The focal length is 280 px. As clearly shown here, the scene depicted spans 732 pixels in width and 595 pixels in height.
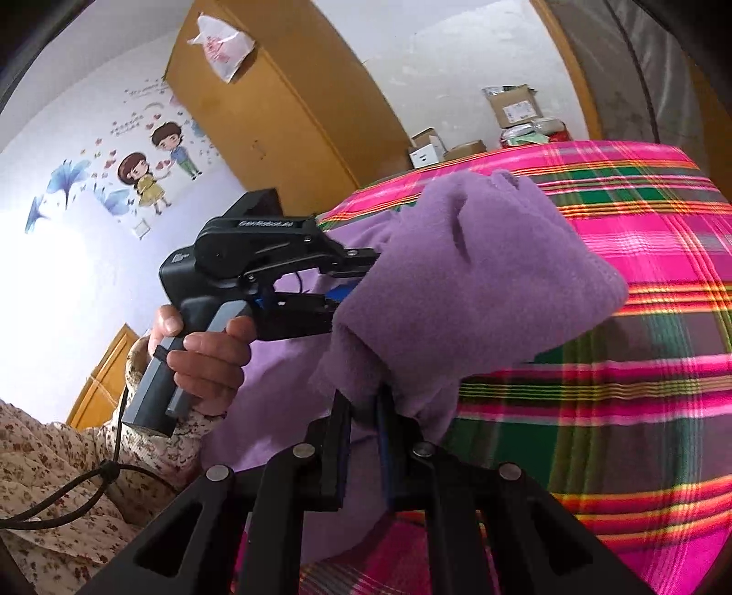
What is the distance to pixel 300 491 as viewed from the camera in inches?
2.51

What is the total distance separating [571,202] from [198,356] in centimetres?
37.1

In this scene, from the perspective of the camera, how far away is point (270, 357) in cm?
30.1

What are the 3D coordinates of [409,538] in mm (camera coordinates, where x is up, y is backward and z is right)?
(-114, -113, 24)

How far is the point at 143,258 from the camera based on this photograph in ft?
3.817

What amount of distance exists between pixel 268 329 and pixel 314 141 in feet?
3.535

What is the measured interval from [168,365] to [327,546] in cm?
14.7

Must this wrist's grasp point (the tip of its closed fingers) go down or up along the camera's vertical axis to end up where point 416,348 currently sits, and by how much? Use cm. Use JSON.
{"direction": "up", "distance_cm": 2.6}

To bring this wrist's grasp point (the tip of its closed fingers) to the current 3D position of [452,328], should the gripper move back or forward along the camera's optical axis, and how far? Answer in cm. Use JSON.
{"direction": "back", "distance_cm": 2.8}

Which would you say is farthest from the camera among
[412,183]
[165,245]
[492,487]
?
[165,245]

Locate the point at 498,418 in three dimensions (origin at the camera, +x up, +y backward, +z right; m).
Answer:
(-0.056, -0.139, 0.077)

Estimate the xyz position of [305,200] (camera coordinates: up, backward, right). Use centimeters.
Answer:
(61.5, -133.6, -29.8)

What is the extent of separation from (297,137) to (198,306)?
115.6 centimetres

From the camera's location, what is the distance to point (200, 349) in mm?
153

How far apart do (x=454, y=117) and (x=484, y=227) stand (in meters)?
1.441

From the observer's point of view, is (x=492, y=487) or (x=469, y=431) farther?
(x=469, y=431)

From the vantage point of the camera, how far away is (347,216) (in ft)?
1.760

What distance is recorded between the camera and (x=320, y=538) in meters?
0.132

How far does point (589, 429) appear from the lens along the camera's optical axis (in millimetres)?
102

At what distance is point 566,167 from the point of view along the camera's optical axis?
279 mm

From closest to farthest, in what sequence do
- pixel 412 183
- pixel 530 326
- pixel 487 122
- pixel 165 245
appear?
pixel 530 326, pixel 412 183, pixel 487 122, pixel 165 245

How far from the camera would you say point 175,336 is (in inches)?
6.37

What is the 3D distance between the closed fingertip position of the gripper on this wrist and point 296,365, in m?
0.153

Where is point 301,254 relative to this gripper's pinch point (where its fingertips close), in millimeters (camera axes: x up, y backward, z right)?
(75, -31, -38)

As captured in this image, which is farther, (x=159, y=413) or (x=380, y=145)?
(x=380, y=145)

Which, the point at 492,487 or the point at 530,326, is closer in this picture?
the point at 492,487
